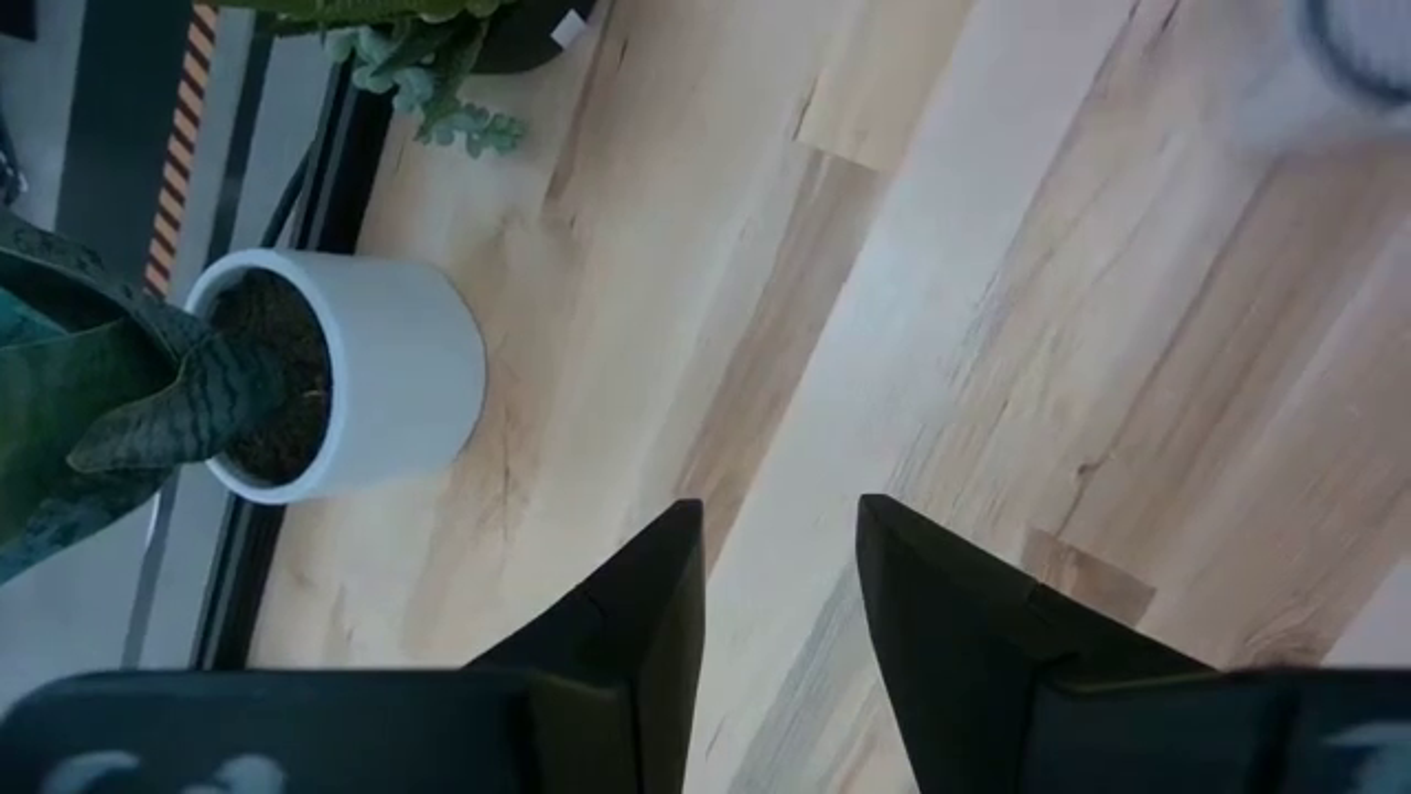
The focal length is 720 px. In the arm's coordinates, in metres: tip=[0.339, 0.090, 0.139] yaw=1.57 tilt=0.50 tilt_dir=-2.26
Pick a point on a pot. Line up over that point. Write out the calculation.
Pot: pixel (353, 376)
Where the gripper would land: (913, 444)
Offset right in the image ≈ -0.186 m
Offset up in the image ≈ 0.025 m
Image right, in the arm's axes = (cos(yaw), sin(yaw)) = (cos(1.57), sin(1.57)) = (0.001, 1.000)
Image up, in the arm's axes = (-sin(yaw), cos(yaw)) = (-1.000, 0.001)
Move = offset right × image right + offset up × image up = -0.186 × (0.001, 1.000) + 0.025 × (-1.000, 0.001) = (-0.025, -0.186) m
New position = tip + move = (0.339, 0.090) + (-0.025, -0.186) = (0.314, -0.096) m
Length of the move = √((-0.025)² + (-0.186)²) = 0.188 m
Already lined up (within 0.02 m)? 0.188 ≥ 0.02, so no
